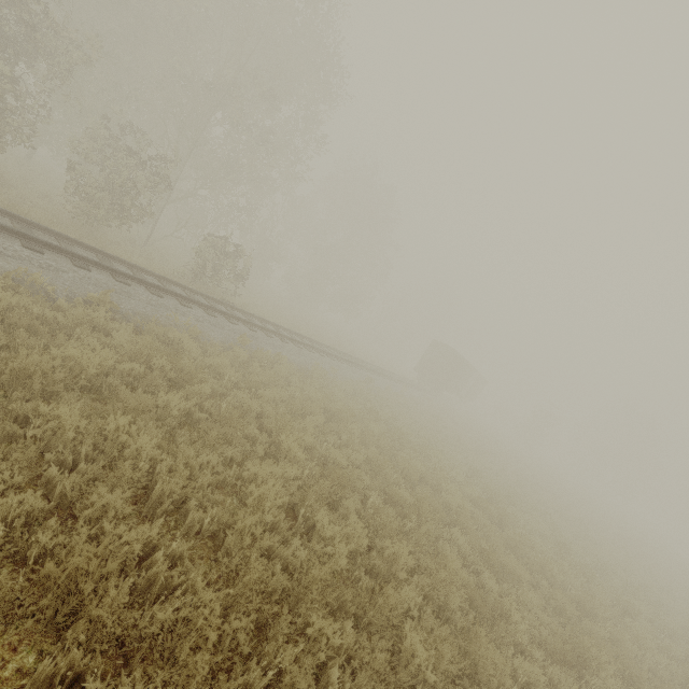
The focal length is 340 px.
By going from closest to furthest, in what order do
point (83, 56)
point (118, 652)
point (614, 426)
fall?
point (118, 652) < point (83, 56) < point (614, 426)

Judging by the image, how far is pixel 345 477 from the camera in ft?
23.7

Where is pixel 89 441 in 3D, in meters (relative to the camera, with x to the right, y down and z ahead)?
(-3.22, 1.23, 4.36)

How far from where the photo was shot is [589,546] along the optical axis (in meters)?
14.5

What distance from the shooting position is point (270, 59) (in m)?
21.3

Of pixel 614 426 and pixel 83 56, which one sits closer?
pixel 83 56

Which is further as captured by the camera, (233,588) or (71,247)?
(71,247)

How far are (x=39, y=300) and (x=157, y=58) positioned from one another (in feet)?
64.4

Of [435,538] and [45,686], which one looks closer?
[45,686]

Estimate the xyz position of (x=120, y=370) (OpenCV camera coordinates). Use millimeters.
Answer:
(-4098, 482, 6289)

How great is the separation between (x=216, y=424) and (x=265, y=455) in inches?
53.1

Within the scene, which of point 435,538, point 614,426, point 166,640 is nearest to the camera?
point 166,640

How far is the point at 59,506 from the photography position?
12.2 ft

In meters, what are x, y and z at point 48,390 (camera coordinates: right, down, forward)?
(-4.17, 0.64, 4.86)

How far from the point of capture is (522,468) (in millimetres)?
24953

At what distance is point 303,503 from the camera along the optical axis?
5844 mm

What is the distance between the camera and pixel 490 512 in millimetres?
11164

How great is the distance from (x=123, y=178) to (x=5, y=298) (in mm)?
9032

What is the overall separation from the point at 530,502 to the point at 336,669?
15466mm

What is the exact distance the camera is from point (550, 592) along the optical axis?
8.40m
